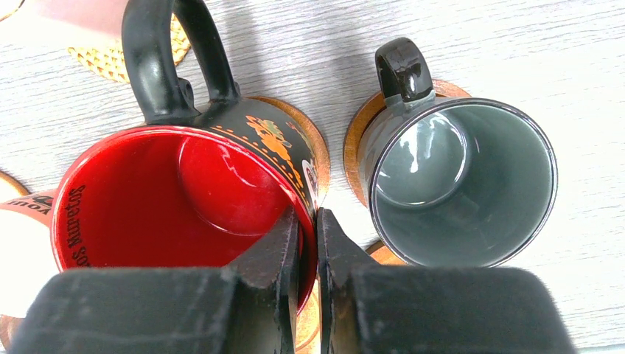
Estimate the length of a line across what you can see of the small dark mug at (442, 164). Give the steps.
Physical span ≈ 8.2 cm
Endpoints: (389, 248), (485, 98)
Span in pixels = √((485 − 389)² + (248 − 98)²) = 178 px
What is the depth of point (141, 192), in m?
0.160
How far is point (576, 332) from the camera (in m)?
0.287
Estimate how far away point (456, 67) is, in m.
0.227
